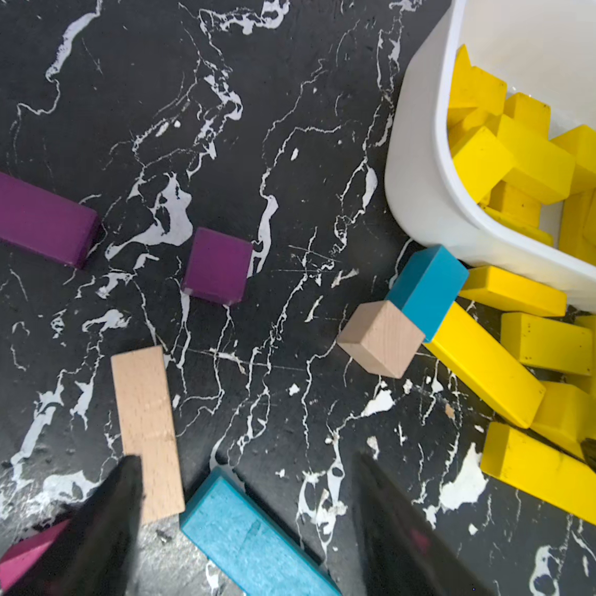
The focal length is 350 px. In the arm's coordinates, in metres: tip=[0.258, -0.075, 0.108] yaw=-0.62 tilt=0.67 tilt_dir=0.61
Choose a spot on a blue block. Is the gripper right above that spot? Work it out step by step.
Blue block: at (246, 540)
Where the gripper would land: (203, 406)
Error right in the image ≈ 0.020 m
Error up in the image ≈ -0.057 m
Image right, in the arm's axes = (cos(yaw), sin(yaw)) = (cos(-0.62), sin(-0.62)) = (0.814, -0.581)
Image up, in the arm's axes = (-sin(yaw), cos(yaw)) = (0.581, 0.814)
Move = error right * image right + error up * image up = 0.020 * (0.814, -0.581) + (-0.057) * (0.581, 0.814) = (-0.017, -0.058) m
Goal = tip + move = (0.258, -0.075) + (-0.017, -0.058) = (0.241, -0.133) m
Length of the move = sqrt((-0.017)^2 + (-0.058)^2) = 0.060 m
Lined up (within 0.02 m)? 0.060 >= 0.02, so no
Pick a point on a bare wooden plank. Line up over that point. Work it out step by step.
Bare wooden plank: at (146, 425)
Where the gripper would land: (203, 406)
Error right in the image ≈ -0.029 m
Error up in the image ≈ -0.005 m
Image right, in the arm's axes = (cos(yaw), sin(yaw)) = (cos(-0.62), sin(-0.62)) = (0.814, -0.581)
Image up, in the arm's axes = (-sin(yaw), cos(yaw)) = (0.581, 0.814)
Move = error right * image right + error up * image up = -0.029 * (0.814, -0.581) + (-0.005) * (0.581, 0.814) = (-0.027, 0.013) m
Goal = tip + move = (0.258, -0.075) + (-0.027, 0.013) = (0.231, -0.062) m
Length of the move = sqrt((-0.027)^2 + 0.013^2) = 0.030 m
Lined up before the move (within 0.02 m)? 0.030 >= 0.02, so no
